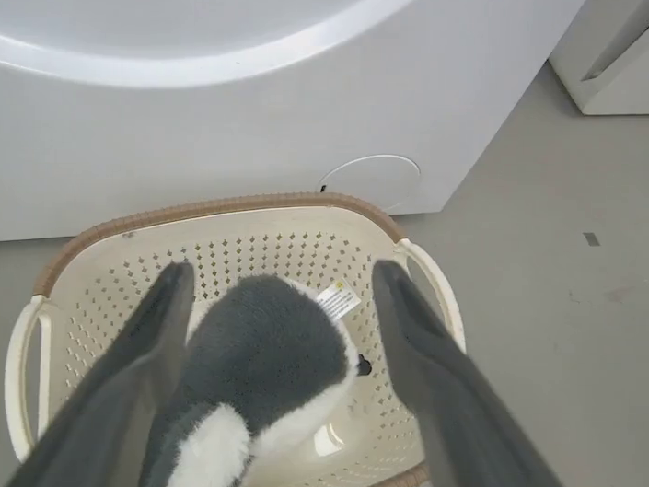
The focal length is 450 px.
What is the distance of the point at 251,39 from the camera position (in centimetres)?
33.1

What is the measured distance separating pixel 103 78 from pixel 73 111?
41 mm

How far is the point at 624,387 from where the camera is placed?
0.521 metres

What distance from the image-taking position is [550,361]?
20.62 inches

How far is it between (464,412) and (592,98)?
0.801 m

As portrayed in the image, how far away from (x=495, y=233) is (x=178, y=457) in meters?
0.476

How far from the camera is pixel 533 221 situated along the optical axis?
630 millimetres

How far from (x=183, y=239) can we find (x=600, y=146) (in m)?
0.669

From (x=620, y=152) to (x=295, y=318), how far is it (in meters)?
0.642

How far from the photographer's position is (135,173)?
408 mm

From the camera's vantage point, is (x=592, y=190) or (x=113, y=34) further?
(x=592, y=190)

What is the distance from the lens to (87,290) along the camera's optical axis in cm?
37.4

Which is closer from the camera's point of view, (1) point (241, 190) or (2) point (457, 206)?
(1) point (241, 190)

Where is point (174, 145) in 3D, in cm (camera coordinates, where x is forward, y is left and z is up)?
(38.6, 13.1, 8.5)

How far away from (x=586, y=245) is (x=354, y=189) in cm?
35.1

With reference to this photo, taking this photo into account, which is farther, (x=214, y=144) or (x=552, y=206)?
(x=552, y=206)

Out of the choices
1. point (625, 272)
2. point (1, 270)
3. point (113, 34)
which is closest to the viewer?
point (113, 34)

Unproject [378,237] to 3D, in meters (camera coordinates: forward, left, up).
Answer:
(0.406, -0.047, 0.005)

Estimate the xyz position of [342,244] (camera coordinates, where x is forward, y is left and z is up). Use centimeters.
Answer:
(43.9, -1.7, -0.1)

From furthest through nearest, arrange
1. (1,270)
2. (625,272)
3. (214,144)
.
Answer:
(625,272) > (1,270) > (214,144)

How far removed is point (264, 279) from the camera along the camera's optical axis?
0.391 m

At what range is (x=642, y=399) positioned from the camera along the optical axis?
51.7 cm

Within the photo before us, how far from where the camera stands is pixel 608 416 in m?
0.500
